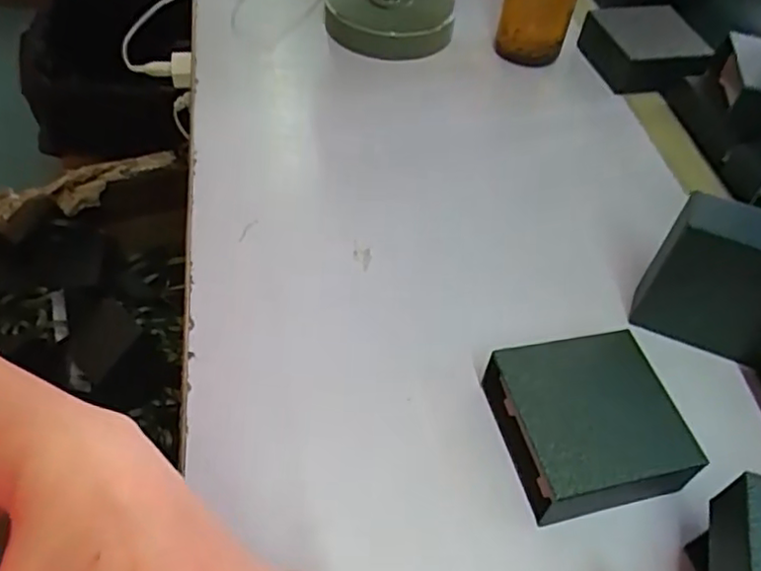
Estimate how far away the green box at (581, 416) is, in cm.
37.0
